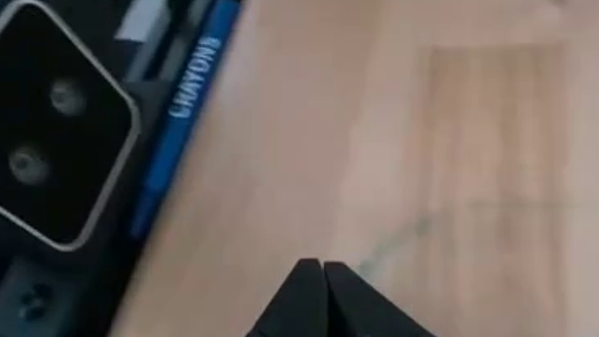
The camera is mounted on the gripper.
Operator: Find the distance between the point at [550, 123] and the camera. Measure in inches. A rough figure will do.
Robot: Depth: 5 in.
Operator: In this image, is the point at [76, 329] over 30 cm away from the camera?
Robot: No
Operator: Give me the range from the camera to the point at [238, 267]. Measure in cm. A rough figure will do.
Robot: Estimated at 11 cm.
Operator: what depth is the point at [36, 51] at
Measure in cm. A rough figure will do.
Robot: Its depth is about 10 cm.
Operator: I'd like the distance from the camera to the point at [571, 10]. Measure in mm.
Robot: About 128 mm.
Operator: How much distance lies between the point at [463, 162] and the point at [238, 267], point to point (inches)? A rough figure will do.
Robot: I get 2 in.
